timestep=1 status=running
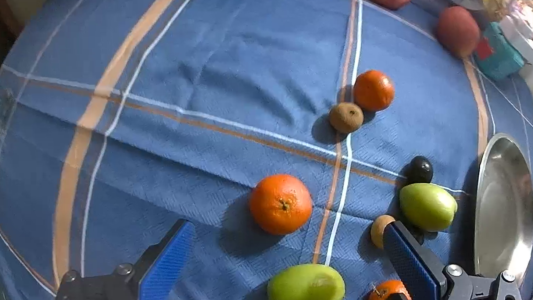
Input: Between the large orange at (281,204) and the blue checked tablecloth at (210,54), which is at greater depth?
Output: blue checked tablecloth
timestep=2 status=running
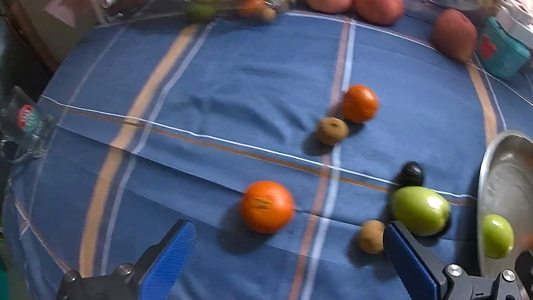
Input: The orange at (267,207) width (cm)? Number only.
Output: 3.9
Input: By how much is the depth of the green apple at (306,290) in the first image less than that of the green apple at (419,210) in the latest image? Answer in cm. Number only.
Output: 2.0
